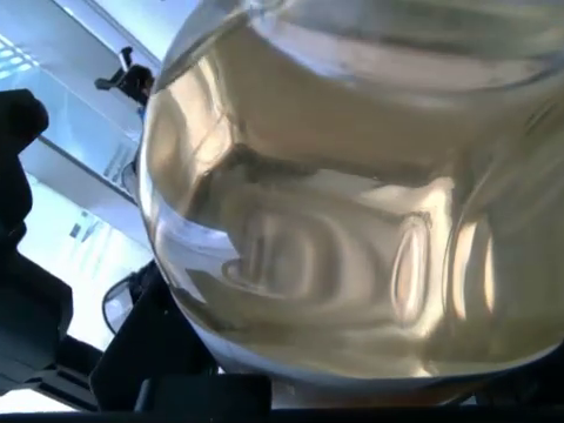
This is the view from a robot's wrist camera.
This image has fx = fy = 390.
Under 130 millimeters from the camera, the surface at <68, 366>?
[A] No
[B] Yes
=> [A] No
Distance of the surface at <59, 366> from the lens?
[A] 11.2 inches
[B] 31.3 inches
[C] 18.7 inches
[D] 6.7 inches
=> [A] 11.2 inches
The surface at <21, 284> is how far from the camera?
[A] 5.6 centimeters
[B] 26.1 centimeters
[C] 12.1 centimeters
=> [B] 26.1 centimeters
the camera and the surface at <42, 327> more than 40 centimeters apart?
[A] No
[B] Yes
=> [A] No
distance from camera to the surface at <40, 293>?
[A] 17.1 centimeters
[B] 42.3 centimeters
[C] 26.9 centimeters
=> [C] 26.9 centimeters
